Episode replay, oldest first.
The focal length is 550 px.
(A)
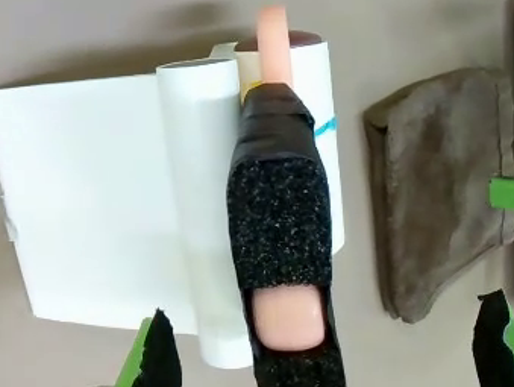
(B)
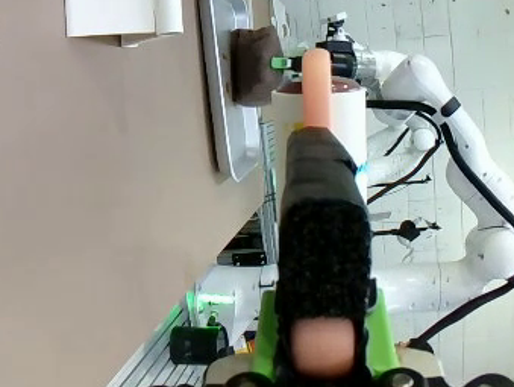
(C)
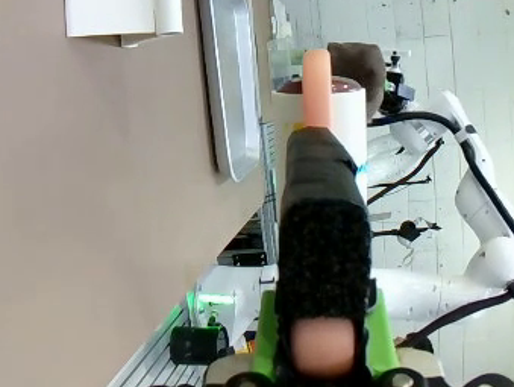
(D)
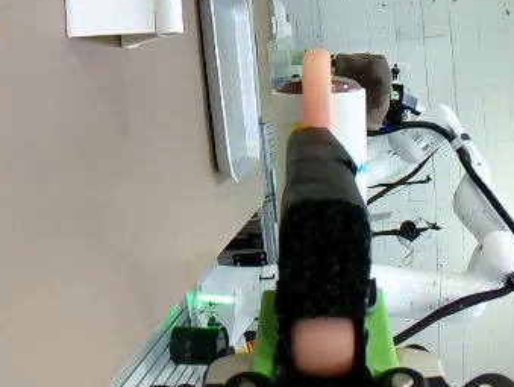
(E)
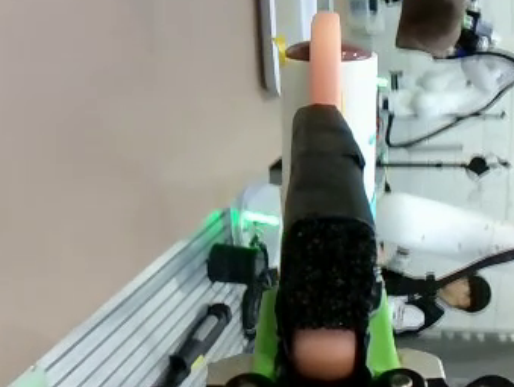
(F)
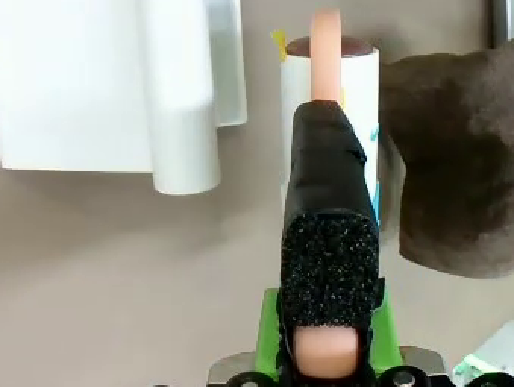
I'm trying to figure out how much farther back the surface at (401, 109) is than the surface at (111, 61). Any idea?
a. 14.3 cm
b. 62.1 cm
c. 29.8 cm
a. 14.3 cm
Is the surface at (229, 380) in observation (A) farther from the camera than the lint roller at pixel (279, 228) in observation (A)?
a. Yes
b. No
a. Yes
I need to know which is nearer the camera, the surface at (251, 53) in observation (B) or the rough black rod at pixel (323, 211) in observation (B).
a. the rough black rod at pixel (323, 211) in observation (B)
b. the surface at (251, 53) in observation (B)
a. the rough black rod at pixel (323, 211) in observation (B)
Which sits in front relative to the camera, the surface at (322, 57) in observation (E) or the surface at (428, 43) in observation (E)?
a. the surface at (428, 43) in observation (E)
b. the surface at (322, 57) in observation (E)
b. the surface at (322, 57) in observation (E)
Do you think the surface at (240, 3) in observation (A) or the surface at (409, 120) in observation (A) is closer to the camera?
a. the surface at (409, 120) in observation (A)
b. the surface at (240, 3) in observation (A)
b. the surface at (240, 3) in observation (A)
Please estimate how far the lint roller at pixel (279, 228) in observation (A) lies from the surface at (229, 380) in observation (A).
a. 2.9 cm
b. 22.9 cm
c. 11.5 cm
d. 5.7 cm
b. 22.9 cm
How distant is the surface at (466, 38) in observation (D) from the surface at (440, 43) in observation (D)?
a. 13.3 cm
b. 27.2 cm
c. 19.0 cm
c. 19.0 cm
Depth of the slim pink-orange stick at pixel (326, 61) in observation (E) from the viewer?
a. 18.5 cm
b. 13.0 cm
a. 18.5 cm
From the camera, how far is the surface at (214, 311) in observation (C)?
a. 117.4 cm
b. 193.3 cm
a. 117.4 cm
